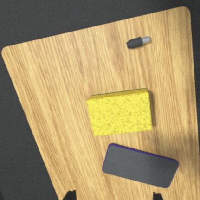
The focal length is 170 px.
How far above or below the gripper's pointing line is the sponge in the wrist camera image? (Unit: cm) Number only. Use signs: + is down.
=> -0.7
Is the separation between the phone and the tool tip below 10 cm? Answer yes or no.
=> No.
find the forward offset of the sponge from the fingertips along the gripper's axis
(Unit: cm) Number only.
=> 17.0
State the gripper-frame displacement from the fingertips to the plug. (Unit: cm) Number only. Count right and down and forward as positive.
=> [2.2, -11.6, 19.5]
